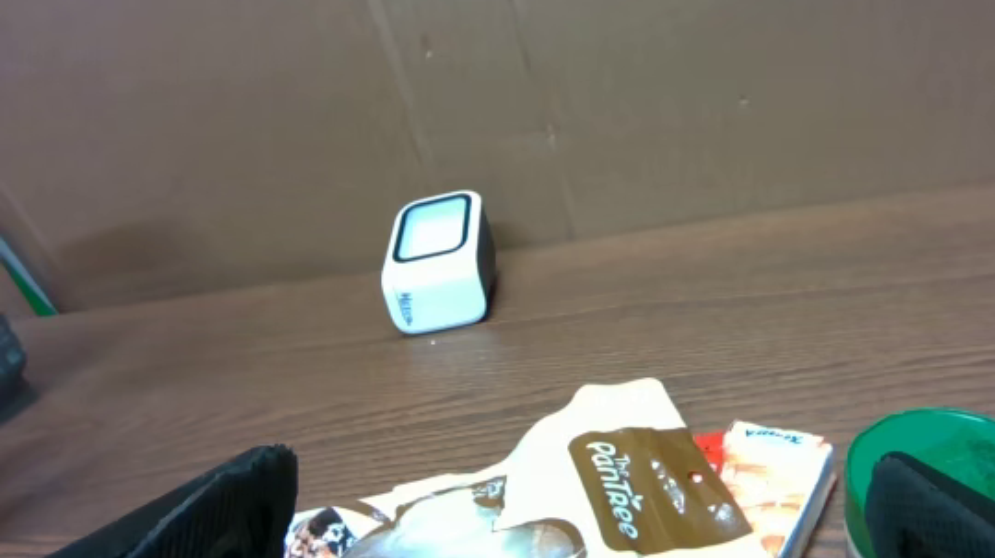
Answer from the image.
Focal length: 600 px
### What's the distance from the claw tips to the white barcode scanner? Answer in a sentence.
It measures 17.2 inches.

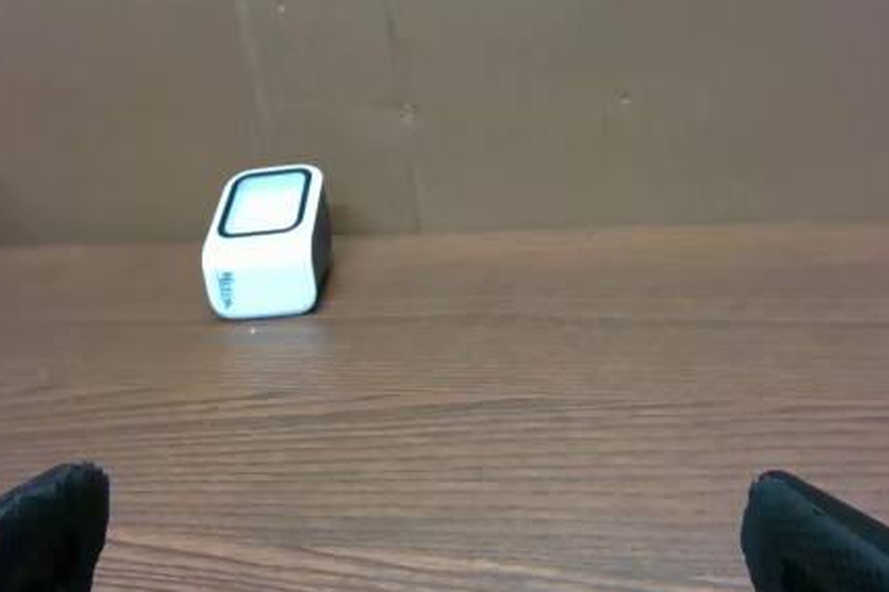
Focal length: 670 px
### What's the distance from the claw tips to the scanner near <269, 242>? Answer in a sentence.
It measures 17.3 inches.

